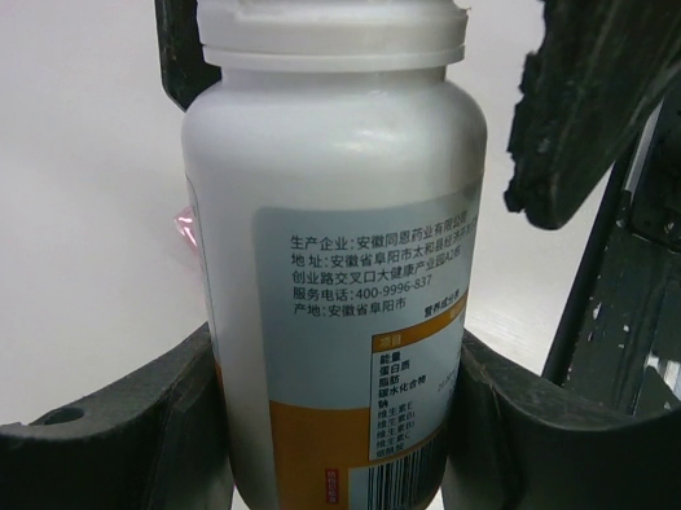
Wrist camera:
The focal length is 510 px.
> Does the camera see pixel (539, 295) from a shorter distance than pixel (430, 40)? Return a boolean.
False
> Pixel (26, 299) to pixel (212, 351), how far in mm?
Just about 387 mm.
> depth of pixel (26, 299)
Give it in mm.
It's about 417 mm away.
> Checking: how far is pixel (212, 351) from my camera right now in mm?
It's about 106 mm away.
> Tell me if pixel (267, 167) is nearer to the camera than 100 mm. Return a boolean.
True
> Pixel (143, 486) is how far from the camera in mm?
It's 69 mm away.
